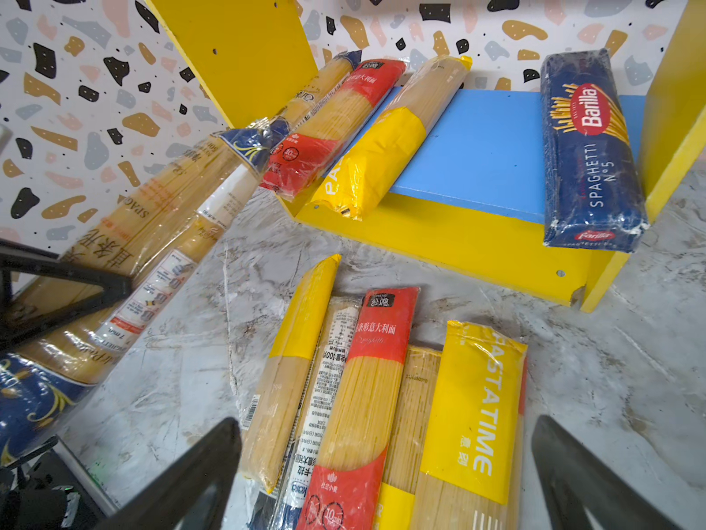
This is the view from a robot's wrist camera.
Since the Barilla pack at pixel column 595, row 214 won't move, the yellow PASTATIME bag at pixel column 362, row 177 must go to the right in the image to meet it.
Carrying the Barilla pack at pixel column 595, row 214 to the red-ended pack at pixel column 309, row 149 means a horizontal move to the left in the frame.
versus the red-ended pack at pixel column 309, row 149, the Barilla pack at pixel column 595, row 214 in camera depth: closer
